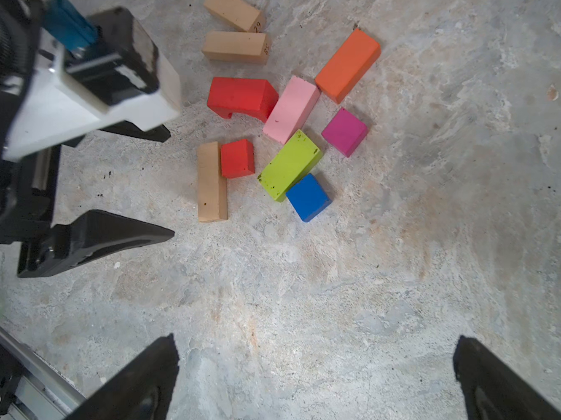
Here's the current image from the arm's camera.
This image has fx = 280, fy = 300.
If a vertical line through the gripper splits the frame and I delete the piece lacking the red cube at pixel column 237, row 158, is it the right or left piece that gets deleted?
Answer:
right
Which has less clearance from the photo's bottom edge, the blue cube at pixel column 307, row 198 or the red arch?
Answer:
the blue cube
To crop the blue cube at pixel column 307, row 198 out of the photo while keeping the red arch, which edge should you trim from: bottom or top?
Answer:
bottom
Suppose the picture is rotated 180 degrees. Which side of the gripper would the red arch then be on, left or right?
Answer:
right
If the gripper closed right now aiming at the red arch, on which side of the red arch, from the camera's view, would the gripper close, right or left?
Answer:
right
